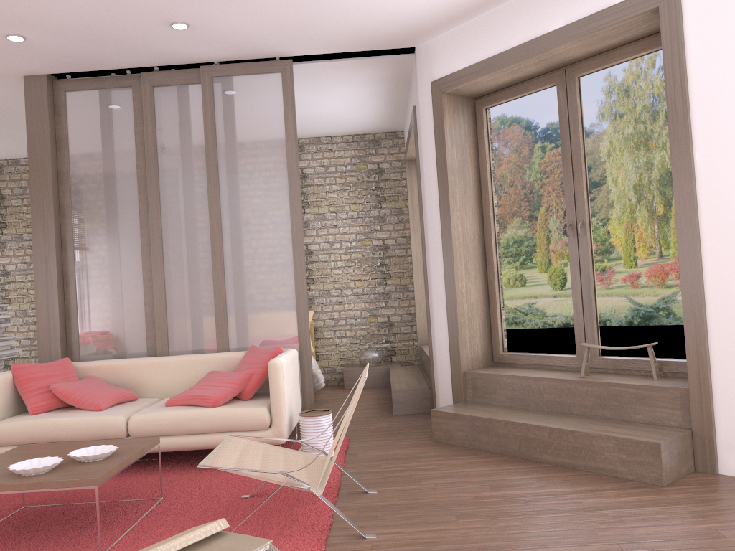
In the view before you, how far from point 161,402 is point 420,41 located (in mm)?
3604

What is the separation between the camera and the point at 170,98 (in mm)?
5561

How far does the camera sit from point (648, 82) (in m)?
4.27

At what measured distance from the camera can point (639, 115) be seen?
14.2 feet

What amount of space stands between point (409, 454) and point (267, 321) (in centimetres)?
172

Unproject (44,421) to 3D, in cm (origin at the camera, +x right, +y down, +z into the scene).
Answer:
(-224, 101, 441)

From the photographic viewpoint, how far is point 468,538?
9.71 ft

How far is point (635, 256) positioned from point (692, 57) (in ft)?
4.35

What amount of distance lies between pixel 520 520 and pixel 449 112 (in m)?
3.30

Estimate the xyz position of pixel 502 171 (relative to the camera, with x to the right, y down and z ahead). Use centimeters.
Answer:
(111, -85, 524)

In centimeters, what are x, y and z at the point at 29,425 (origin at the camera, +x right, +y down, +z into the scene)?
(-234, 103, 440)

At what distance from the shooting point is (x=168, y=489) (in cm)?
401

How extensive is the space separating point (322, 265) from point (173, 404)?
3919mm

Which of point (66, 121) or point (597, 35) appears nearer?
point (597, 35)

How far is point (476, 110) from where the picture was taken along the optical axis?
5.41 meters

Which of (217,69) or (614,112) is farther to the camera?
(217,69)

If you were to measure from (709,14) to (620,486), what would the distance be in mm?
2704

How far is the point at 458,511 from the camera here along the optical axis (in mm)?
3315

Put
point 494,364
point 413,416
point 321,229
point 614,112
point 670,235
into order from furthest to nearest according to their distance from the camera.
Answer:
point 321,229 > point 413,416 > point 494,364 > point 614,112 > point 670,235

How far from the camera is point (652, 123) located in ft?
14.0

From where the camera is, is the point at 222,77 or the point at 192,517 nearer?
the point at 192,517

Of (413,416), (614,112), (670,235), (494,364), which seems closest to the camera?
(670,235)

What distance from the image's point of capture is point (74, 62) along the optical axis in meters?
5.30
